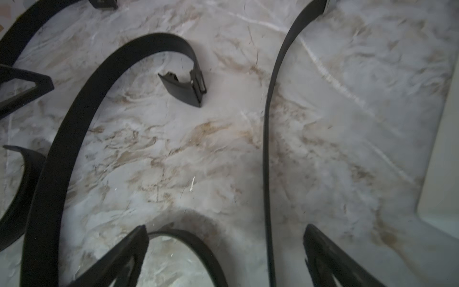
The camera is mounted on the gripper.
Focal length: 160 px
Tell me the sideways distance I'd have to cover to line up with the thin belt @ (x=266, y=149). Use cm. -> Roughly 5.0 centimetres to the right for the thin belt @ (x=266, y=149).
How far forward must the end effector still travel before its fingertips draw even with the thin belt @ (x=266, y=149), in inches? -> 4.7 inches or so.
